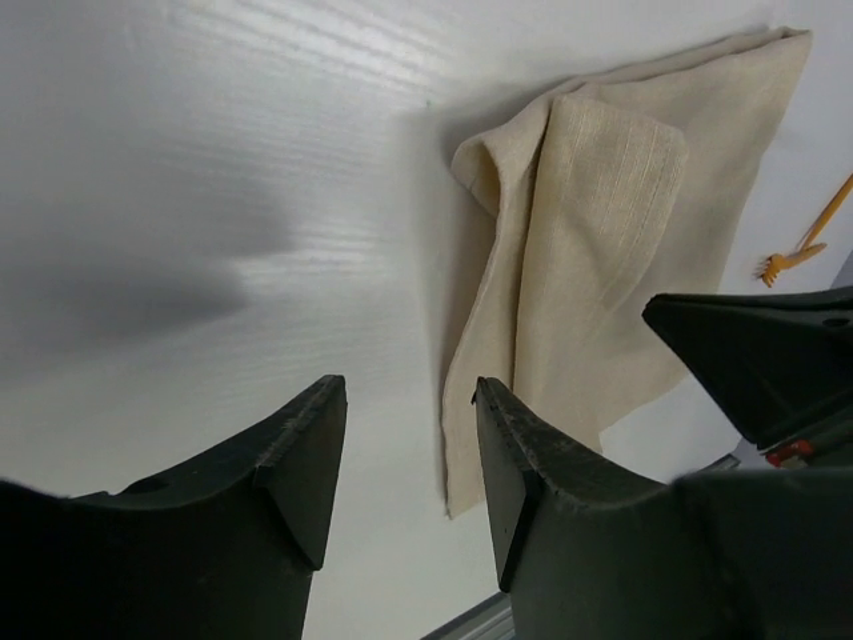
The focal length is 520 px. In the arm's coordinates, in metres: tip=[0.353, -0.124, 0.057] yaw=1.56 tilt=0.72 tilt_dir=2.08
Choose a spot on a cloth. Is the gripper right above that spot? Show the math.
Cloth: pixel (615, 186)
Spot straight below the gripper: (326, 314)
Error right in the image ~ 0.099 m
Error up in the image ~ 0.037 m
Image right, in the arm's axes = (cos(yaw), sin(yaw)) = (cos(1.56), sin(1.56)) = (0.011, 1.000)
Image up, in the arm's axes = (-sin(yaw), cos(yaw)) = (-1.000, 0.011)
Move = error right * image right + error up * image up = 0.099 * (0.011, 1.000) + 0.037 * (-1.000, 0.011) = (-0.036, 0.099) m
Target = tip + move = (0.353, -0.124) + (-0.036, 0.099) = (0.317, -0.025) m
Distance to move = sqrt((-0.036)**2 + 0.099**2) = 0.105 m
Lined up (within 0.02 m)? 0.105 >= 0.02, so no
